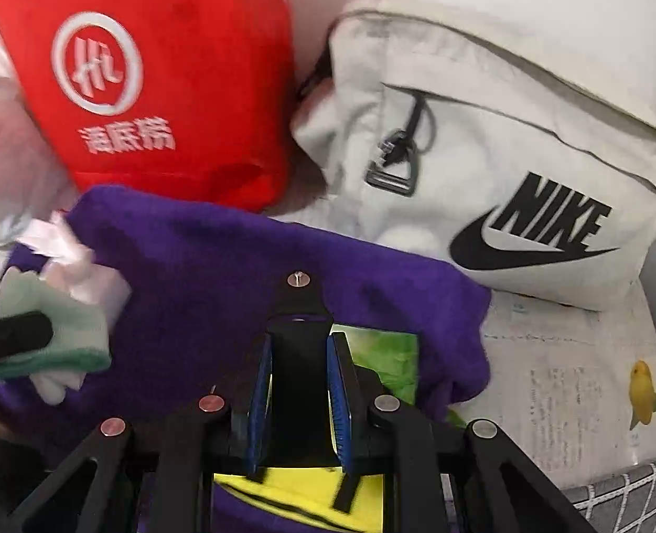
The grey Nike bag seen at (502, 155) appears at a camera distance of 16cm.
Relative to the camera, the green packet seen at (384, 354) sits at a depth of 18cm.
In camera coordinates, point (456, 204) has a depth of 18cm.
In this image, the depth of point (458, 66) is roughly 15cm.
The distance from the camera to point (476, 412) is 18cm.
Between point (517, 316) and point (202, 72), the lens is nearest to point (202, 72).
